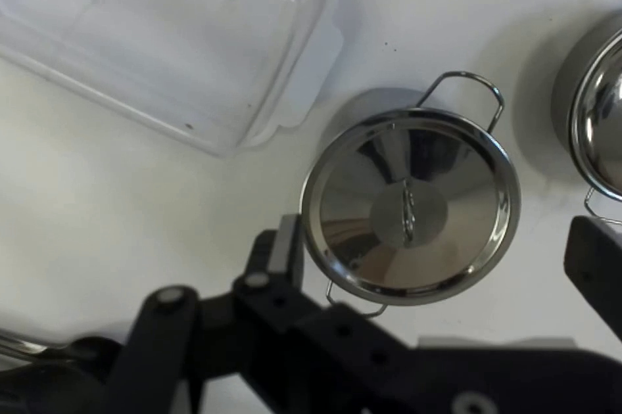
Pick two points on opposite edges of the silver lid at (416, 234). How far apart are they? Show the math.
Physical span ≈ 9.0 cm
Edge pixels: (395, 109), (428, 302)
Span in pixels = √((428 − 395)² + (302 − 109)²) = 196 px
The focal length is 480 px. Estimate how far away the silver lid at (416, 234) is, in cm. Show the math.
Distance from the camera = focal length × physical span ÷ span in pixels = 480 × 9.0 ÷ 196 = 22.0 cm
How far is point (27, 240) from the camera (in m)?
0.31
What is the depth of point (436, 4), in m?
0.26
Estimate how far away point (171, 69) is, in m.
0.27
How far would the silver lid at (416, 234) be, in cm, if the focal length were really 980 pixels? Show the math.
Distance from the camera = focal length × physical span ÷ span in pixels = 980 × 9.0 ÷ 196 = 45.0 cm
